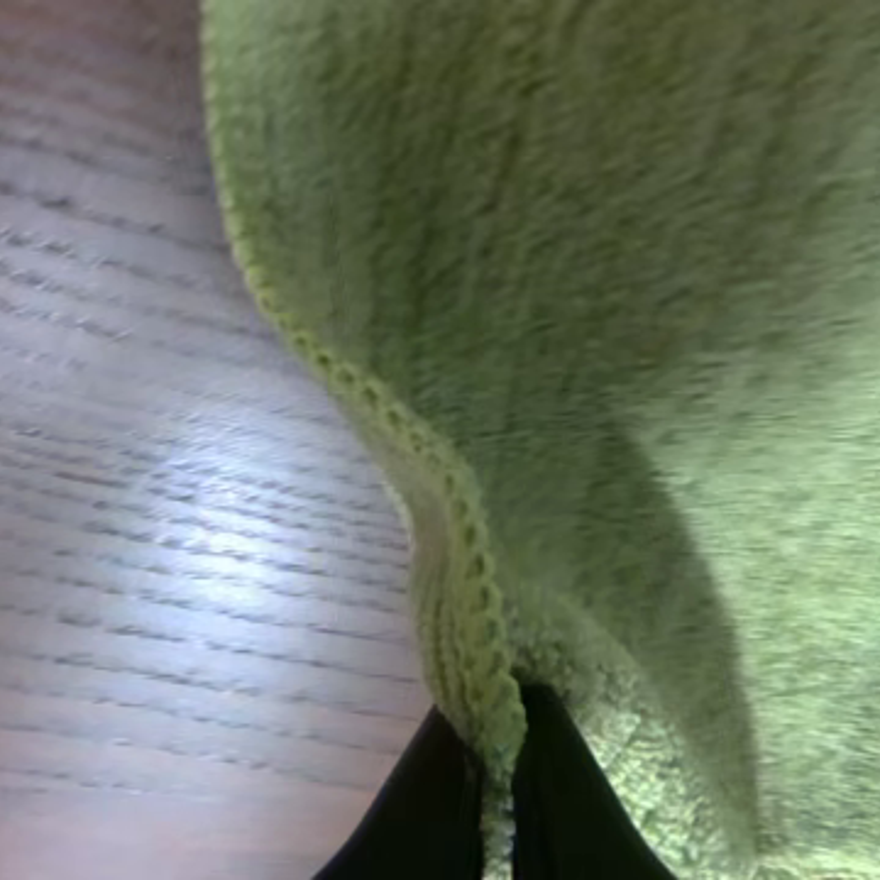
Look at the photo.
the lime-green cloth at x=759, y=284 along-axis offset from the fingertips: 1.1in.
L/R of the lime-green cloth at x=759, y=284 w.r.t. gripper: Right.
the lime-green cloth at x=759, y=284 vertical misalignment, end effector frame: 1.8in up.
